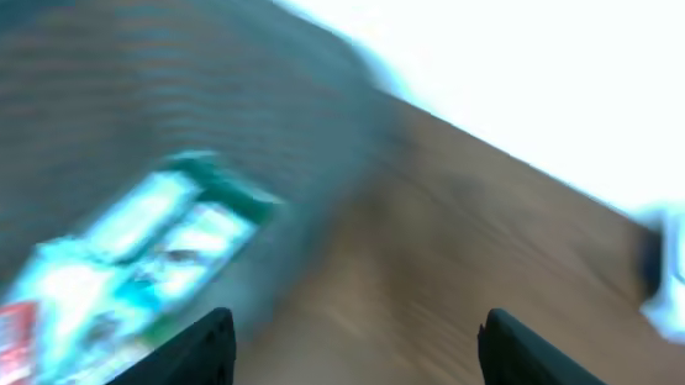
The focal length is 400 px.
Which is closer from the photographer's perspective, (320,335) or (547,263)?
(320,335)

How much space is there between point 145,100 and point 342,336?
33.3 cm

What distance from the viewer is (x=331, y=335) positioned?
17.86 inches

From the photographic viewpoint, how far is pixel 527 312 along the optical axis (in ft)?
1.589

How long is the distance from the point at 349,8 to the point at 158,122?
30.5cm

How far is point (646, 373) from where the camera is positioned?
1.504ft

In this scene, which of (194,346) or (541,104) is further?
(541,104)

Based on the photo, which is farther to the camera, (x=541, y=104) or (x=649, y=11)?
(x=541, y=104)

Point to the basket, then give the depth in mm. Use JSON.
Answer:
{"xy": [105, 78], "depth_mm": 374}

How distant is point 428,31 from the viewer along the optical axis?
52.4 centimetres

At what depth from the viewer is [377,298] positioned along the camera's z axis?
18.88 inches

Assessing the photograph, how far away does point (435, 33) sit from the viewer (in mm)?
519

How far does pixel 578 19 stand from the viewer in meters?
0.409

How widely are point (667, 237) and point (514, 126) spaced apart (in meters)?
0.243

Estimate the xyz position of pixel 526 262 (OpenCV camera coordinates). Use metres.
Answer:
(0.242, 0.092, 0.519)

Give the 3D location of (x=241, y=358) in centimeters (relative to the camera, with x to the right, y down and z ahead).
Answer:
(-10.8, 17.8, 43.3)

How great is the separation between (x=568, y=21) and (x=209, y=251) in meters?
0.463

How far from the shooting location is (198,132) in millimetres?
493
